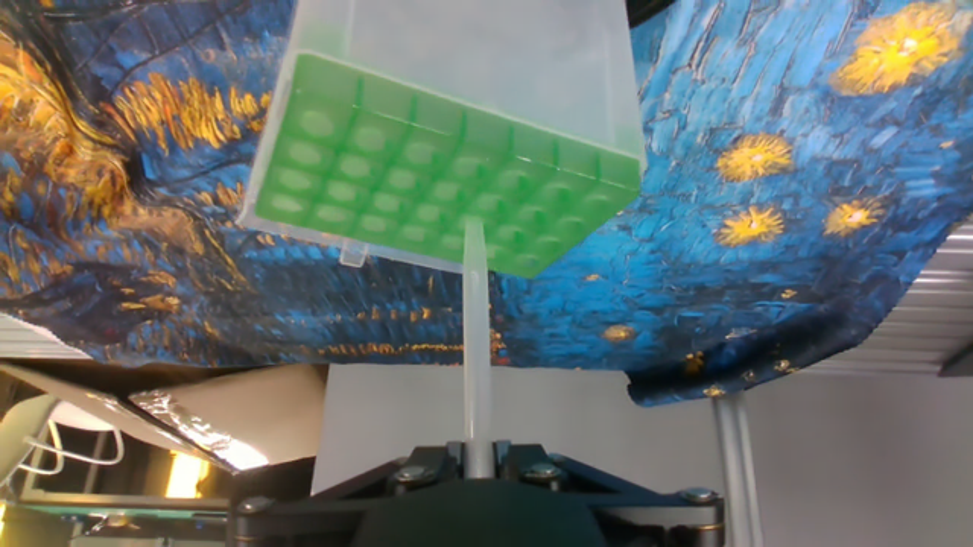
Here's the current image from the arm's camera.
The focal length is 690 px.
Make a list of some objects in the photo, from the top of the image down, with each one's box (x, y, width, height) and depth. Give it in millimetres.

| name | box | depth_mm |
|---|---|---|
| starry night painting cloth | [0, 0, 973, 406] | 451 |
| green pipette tip rack | [255, 55, 387, 223] | 224 |
| white chair | [0, 395, 125, 90] | 2962 |

